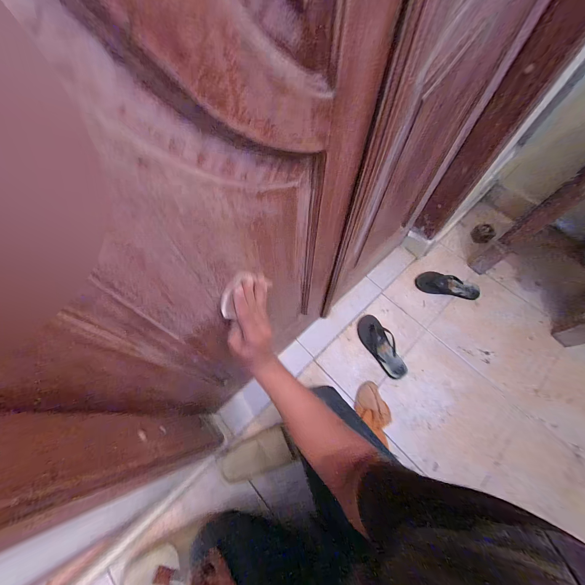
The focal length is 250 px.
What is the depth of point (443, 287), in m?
1.022
